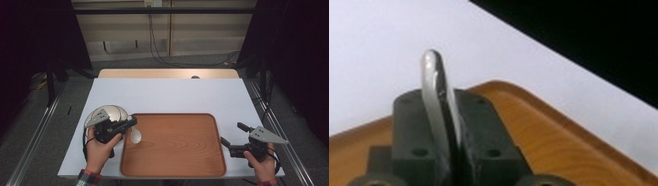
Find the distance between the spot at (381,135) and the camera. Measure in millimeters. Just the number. 297
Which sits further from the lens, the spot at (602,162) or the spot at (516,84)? spot at (516,84)
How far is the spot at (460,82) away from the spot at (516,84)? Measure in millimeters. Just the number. 79
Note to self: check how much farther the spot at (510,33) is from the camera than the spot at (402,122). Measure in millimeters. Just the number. 535
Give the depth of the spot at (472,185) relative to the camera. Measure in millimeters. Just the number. 80
